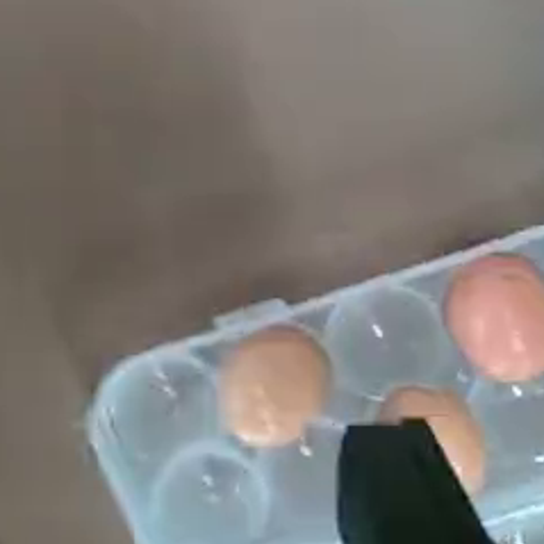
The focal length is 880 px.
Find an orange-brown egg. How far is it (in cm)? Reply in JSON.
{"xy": [276, 381], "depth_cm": 34.1}
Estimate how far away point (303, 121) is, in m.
0.37
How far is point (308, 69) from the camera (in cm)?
36.2
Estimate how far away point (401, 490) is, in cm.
11.4
